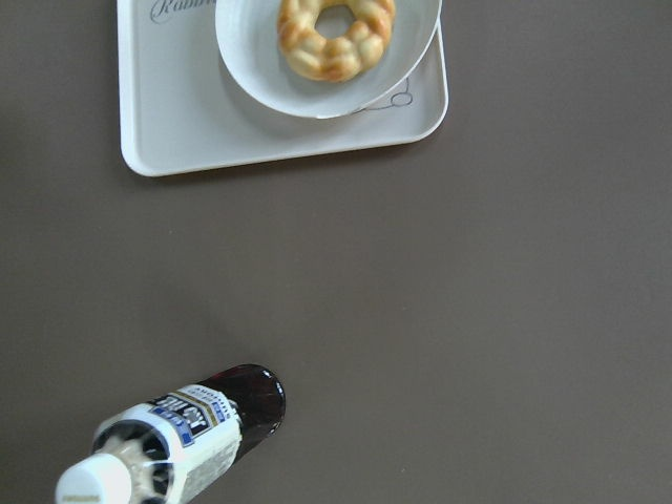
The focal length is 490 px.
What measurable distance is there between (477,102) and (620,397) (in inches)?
10.09

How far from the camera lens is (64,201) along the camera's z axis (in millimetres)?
485

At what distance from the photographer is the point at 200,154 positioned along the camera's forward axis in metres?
0.456

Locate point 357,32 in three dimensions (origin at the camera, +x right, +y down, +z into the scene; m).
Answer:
(0.017, -0.180, 0.401)

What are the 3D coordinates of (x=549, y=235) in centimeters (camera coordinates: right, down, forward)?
(16.8, -1.2, 38.4)

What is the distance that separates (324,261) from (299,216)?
0.153 feet

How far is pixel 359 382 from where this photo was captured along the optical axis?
40.6cm

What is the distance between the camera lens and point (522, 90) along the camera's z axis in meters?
0.399

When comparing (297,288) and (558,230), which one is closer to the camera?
(558,230)

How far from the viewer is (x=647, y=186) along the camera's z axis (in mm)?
373

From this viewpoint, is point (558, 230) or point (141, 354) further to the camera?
point (141, 354)

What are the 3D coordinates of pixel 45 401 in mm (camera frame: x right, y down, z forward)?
(-283, 147, 469)

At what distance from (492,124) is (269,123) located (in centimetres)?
19.6

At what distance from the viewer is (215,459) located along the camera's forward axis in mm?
286

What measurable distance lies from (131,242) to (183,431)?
0.825 feet

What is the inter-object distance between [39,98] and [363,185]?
358mm

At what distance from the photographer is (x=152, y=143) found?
468 millimetres

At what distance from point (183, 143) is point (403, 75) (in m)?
0.214

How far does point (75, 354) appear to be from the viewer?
18.39 inches

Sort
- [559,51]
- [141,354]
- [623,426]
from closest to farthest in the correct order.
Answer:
1. [623,426]
2. [559,51]
3. [141,354]

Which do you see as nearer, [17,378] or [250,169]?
[250,169]

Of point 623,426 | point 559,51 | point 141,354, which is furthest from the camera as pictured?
point 141,354

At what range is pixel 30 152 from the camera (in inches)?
19.66
